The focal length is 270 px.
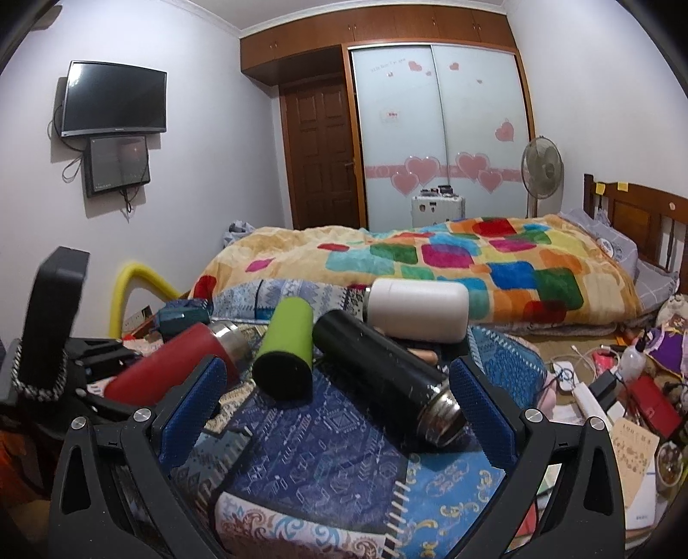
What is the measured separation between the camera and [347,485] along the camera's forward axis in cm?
16.9

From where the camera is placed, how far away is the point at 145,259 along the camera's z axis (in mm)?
1217

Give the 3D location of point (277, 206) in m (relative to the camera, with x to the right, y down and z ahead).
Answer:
(-0.649, -0.871, 2.811)

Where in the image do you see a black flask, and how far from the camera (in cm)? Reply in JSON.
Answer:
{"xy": [386, 373], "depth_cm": 22.4}

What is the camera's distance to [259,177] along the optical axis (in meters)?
2.405

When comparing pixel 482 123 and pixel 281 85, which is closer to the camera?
pixel 482 123

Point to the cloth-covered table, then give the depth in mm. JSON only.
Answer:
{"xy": [326, 463], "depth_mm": 191}

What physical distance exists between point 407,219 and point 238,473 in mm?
2160

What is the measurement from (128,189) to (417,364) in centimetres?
154.4

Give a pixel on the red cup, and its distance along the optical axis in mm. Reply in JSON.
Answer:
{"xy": [171, 365], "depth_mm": 149}

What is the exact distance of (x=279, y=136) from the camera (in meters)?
2.638

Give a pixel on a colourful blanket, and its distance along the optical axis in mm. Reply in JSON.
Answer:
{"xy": [451, 254], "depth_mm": 769}

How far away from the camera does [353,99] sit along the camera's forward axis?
1776 millimetres

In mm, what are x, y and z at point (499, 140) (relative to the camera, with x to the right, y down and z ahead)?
(1318, -1171, 1614)

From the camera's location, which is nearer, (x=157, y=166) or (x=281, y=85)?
(x=157, y=166)

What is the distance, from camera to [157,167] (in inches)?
47.91

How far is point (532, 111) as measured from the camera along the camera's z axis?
4.503ft

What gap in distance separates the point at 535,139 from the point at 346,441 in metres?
1.920

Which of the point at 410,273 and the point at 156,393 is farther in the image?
the point at 410,273

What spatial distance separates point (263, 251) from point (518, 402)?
853 millimetres

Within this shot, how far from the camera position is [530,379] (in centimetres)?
31.8
